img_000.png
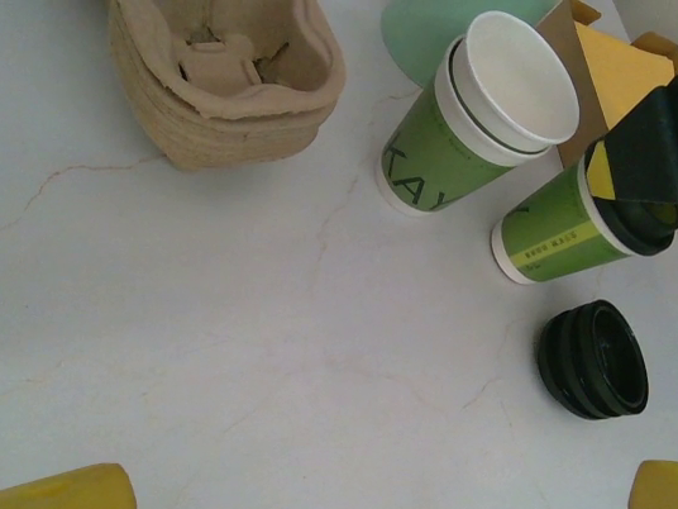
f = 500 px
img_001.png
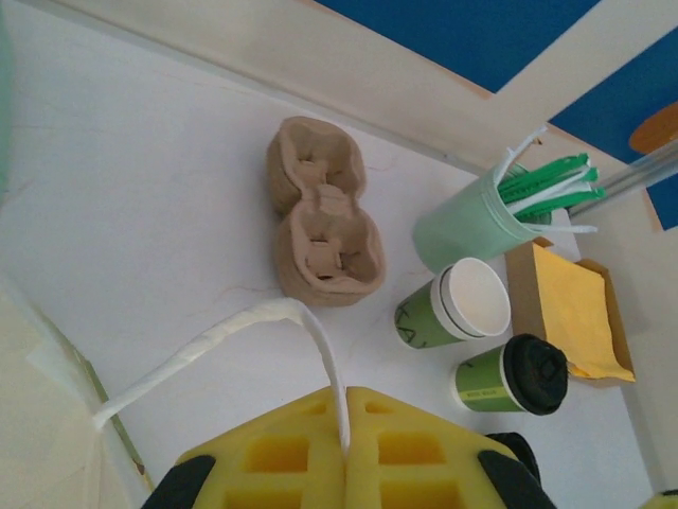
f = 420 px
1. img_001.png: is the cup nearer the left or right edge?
right
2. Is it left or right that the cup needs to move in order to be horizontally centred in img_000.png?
left
